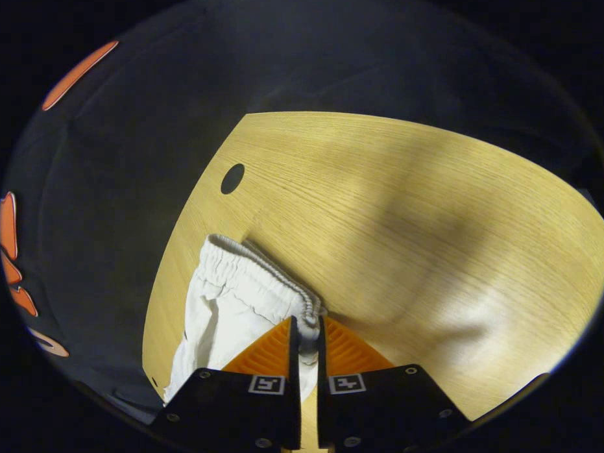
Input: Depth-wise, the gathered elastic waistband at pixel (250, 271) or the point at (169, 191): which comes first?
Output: gathered elastic waistband at pixel (250, 271)
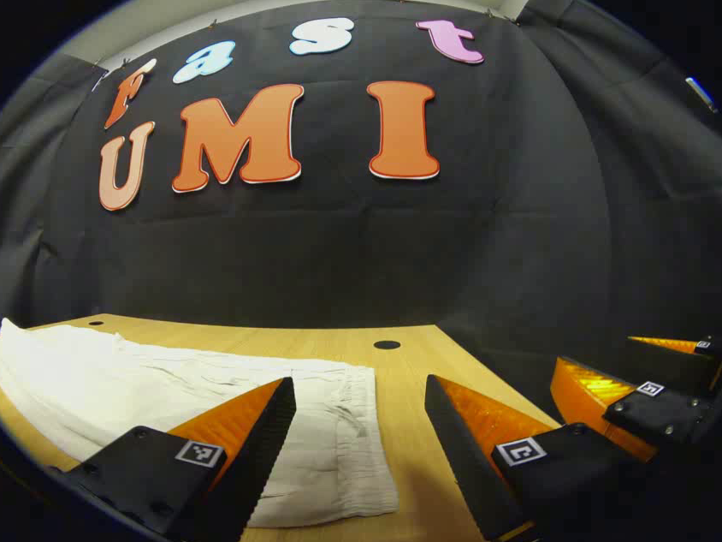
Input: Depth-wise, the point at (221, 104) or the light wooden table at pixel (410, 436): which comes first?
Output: light wooden table at pixel (410, 436)
